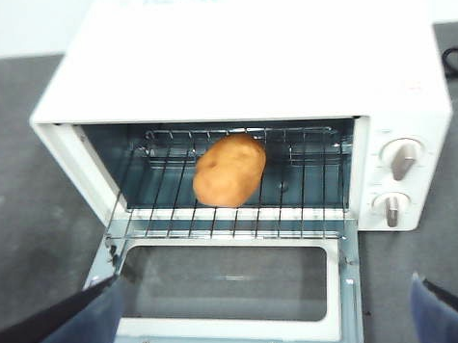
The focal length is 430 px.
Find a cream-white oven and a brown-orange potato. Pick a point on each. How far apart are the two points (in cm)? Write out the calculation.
Cream-white oven: pixel (247, 49), depth ≈ 41.6 cm
Brown-orange potato: pixel (229, 171), depth ≈ 42.1 cm
Gap in the image plane ≈ 11.7 cm
Depth gap = 42.1 - 41.6 = 0.5 cm
Straight-line distance = √(gap in the image plane² + depth gap²) = √(11.7² + 0.5²) = 11.7 cm
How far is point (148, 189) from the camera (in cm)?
50.0
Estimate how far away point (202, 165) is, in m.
0.433
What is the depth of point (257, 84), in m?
0.383
